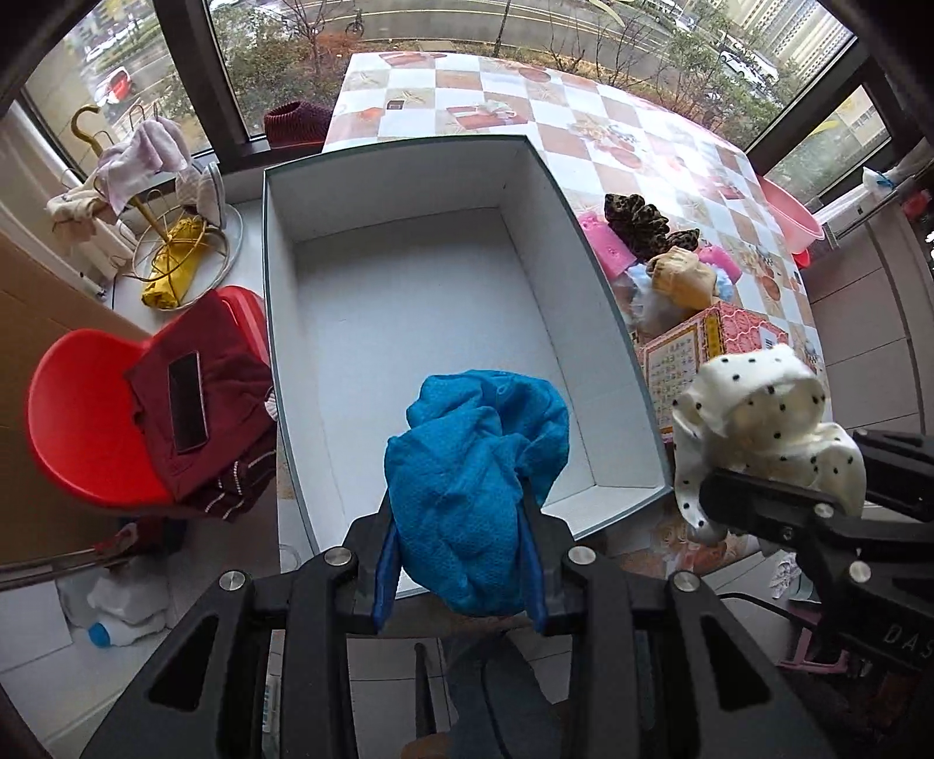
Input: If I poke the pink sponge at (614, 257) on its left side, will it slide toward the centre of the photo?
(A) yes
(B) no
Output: B
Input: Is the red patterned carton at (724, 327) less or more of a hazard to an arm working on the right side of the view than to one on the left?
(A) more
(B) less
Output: A
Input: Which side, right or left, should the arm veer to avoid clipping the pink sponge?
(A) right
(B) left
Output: B
